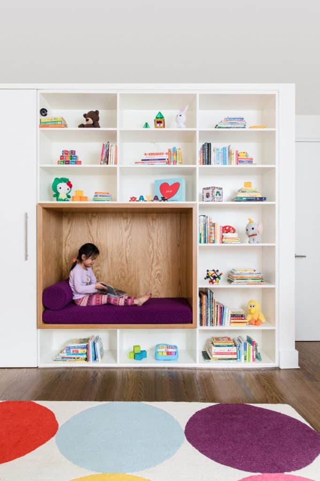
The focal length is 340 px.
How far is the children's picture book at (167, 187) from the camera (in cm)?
307.4
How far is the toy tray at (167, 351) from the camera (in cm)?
299.6
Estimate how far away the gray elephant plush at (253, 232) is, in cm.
302.5
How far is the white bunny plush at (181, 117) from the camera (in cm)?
303.3
